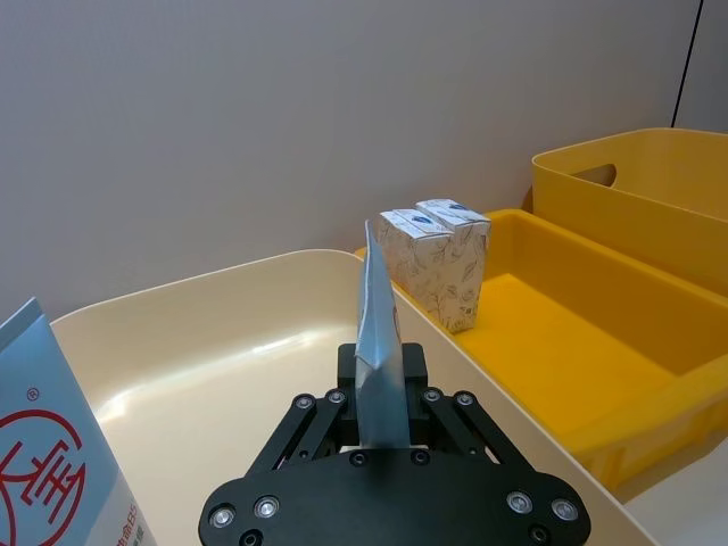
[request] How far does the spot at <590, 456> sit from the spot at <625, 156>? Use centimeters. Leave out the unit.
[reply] 39.8
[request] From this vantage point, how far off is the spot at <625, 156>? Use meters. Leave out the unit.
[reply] 0.481
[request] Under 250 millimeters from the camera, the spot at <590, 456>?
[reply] Yes
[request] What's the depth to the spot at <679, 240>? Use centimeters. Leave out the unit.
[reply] 29.9
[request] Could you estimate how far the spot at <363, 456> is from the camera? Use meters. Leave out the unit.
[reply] 0.137
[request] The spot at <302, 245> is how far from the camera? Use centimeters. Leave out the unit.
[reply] 38.1
